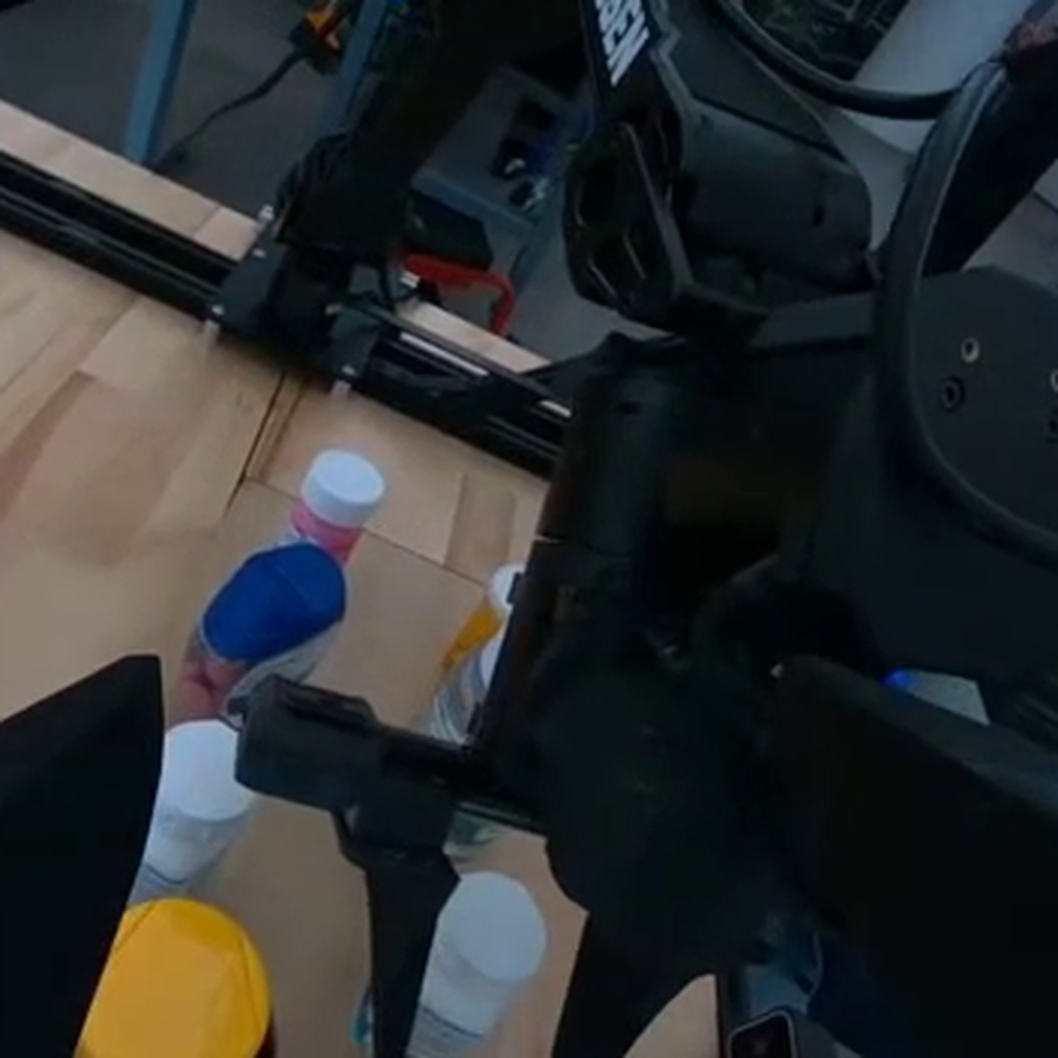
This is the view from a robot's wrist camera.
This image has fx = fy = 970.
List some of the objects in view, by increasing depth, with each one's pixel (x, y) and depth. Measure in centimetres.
- white lid bottle: [343, 490], 47.9 cm
- red clamp: [439, 271], 240.4 cm

